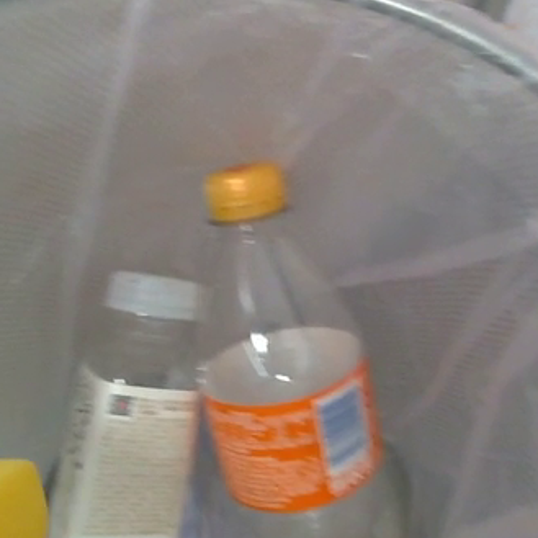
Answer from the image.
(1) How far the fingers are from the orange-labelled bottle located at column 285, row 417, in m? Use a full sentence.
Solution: The orange-labelled bottle located at column 285, row 417 sits 0.159 metres from the gripper's fingertips.
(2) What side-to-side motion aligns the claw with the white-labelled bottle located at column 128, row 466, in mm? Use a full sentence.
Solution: The side-to-side move that centers the gripper on the white-labelled bottle located at column 128, row 466 is 93 millimetres left.
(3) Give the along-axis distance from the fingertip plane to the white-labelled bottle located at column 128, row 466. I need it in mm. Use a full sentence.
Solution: Looking down the gripper's axis, the fingertips are behind the white-labelled bottle located at column 128, row 466 by 126 millimetres.
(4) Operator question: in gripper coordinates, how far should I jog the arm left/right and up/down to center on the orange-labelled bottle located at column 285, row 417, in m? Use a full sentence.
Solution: To line the gripper up with the orange-labelled bottle located at column 285, row 417 in its own frame, it should move 0.028 metres left and 0.093 metres down.
